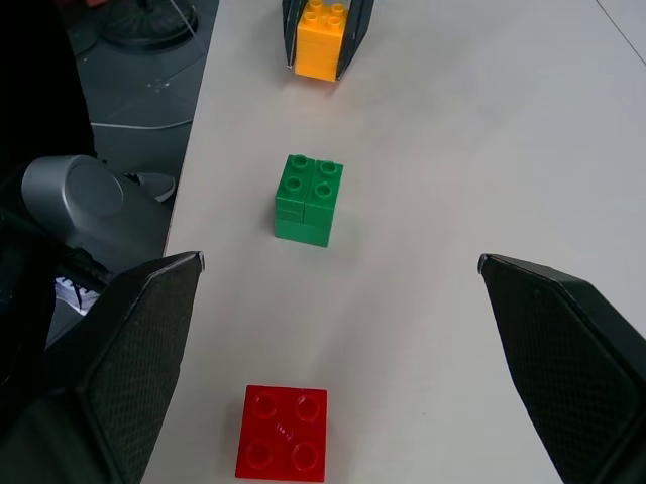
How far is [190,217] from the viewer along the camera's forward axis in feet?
0.770

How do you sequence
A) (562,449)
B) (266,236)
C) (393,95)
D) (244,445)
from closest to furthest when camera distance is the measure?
(562,449), (244,445), (266,236), (393,95)

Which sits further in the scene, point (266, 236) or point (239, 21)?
point (239, 21)

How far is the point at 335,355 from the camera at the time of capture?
19.4cm

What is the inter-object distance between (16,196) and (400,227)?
12.56 inches

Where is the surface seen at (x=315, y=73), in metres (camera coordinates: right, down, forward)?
(-0.002, -0.120, 0.281)

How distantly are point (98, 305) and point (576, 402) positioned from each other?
3.21 inches

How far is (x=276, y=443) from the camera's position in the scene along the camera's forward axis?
139mm

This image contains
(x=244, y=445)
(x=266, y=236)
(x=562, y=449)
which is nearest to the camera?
(x=562, y=449)

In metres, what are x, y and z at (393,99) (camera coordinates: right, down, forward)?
(0.057, -0.109, 0.304)

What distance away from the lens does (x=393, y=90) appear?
0.310 metres

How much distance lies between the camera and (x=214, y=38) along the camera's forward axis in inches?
13.53

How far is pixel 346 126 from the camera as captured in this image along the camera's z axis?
11.18 inches

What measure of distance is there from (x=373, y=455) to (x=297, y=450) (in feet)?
0.161

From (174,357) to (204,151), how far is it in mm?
209

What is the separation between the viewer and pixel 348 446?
0.562ft

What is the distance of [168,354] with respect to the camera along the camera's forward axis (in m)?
0.077

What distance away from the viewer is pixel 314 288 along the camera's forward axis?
0.214 metres

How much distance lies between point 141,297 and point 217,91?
0.269 m

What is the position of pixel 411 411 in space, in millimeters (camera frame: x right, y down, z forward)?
(42, 77, 180)

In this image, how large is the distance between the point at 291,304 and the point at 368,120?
0.154 meters

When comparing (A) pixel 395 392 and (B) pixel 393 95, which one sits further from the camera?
(B) pixel 393 95

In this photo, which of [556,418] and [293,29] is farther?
[293,29]
